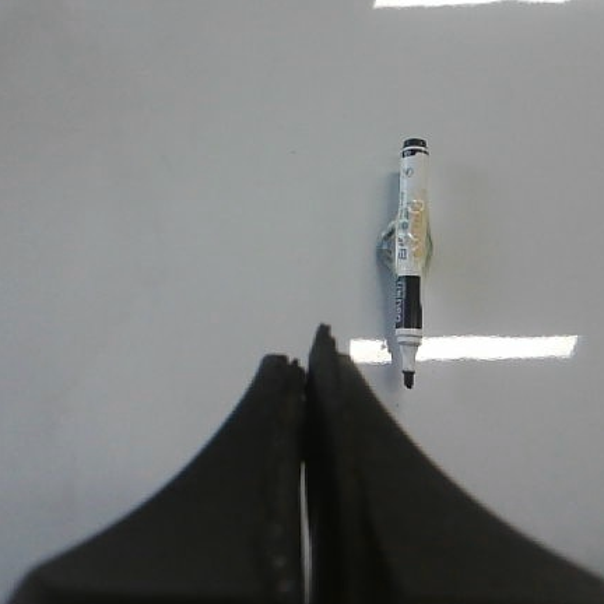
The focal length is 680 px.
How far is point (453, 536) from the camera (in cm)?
6.7
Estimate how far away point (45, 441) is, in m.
0.37
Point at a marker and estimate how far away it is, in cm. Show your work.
Position in the image: (410, 253)
Endpoints: (408, 387), (412, 139)
Apparent size = √((412 − 408)² + (387 − 139)²) = 248 px
Actual size ≈ 13.7 cm
Depth = focal length × actual size ÷ apparent size = 680 × 13.7 ÷ 248 = 37.6 cm
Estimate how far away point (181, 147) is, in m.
0.41
